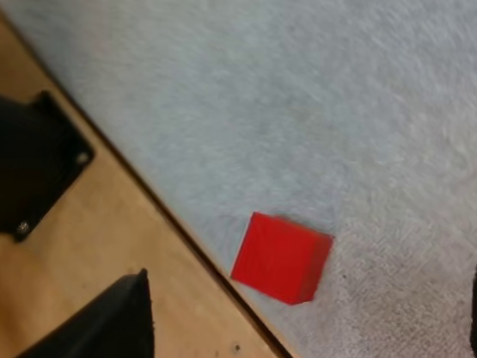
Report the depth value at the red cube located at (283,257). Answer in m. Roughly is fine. Close to 0.29m.
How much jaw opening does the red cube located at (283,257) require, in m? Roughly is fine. It measures about 0.05m.
